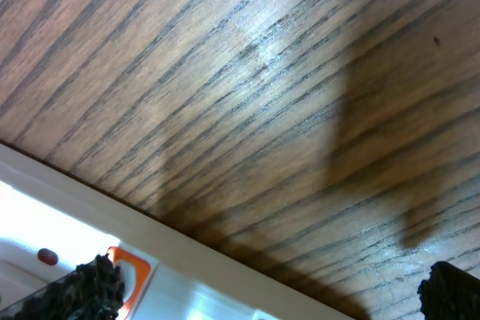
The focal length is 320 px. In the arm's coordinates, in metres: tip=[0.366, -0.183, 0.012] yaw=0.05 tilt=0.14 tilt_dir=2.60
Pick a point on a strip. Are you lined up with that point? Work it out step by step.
Strip: at (213, 294)
Where the gripper would land: (283, 239)
Gap right in the image ≈ -0.021 m
Gap up in the image ≈ -0.010 m
Image right, in the arm's axes = (cos(yaw), sin(yaw)) = (cos(0.05), sin(0.05)) = (0.999, 0.050)
Image up, in the arm's axes = (-sin(yaw), cos(yaw)) = (-0.050, 0.999)
Move = gap right * image right + gap up * image up = -0.021 * (0.999, 0.050) + (-0.010) * (-0.050, 0.999) = (-0.020, -0.011) m
New position = tip + move = (0.366, -0.183) + (-0.020, -0.011) = (0.346, -0.194) m
Length of the move = sqrt((-0.020)^2 + (-0.011)^2) = 0.023 m
Lined up (within 0.02 m)? 0.023 >= 0.02, so no
